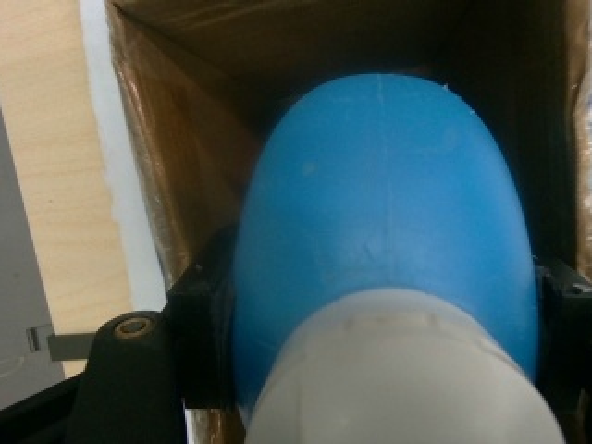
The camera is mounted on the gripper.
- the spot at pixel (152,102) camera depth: 10.1 cm
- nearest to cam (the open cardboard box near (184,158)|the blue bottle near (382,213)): the blue bottle
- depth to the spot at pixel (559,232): 7.2 cm
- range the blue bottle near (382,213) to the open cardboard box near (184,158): 6.2 cm
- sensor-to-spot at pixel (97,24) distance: 27.9 cm
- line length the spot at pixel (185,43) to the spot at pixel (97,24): 20.6 cm
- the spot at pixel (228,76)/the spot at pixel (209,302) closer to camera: the spot at pixel (209,302)
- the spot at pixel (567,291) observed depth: 7.3 cm
